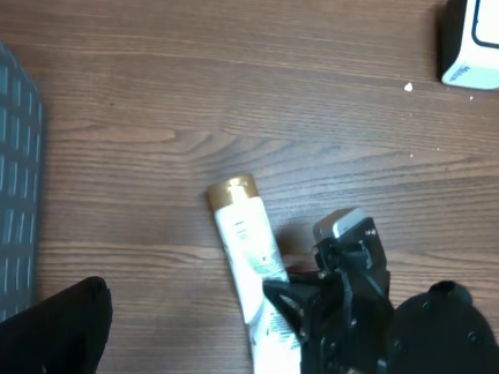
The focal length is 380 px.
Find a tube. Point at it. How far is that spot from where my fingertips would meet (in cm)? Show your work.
Where the fingertips would meet: at (299, 300), depth ~ 9.5 cm
Tube: at (244, 225), depth ~ 35.8 cm
Ahead = object depth - fingertip depth = 35.8 - 9.5 = 26.3 cm
Right of the fingertips ~ -5.6 cm
Down from the fingertips ~ 2.2 cm
Total distance = sqrt(ahead**2 + right**2 + down**2) = sqrt(26.3**2 + (-5.6)**2 + 2.2**2) = 27.0 cm
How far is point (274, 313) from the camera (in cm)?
35.1
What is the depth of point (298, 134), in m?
0.435
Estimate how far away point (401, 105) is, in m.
0.470
